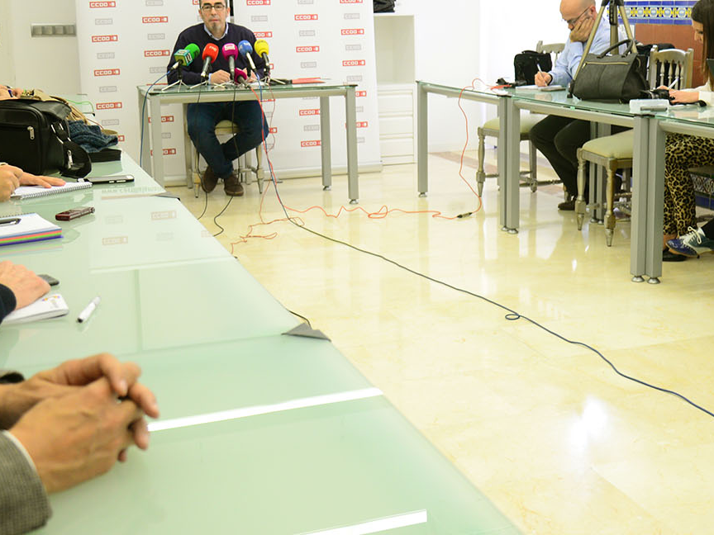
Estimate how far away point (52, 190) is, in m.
2.648
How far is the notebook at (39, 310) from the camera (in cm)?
155.6
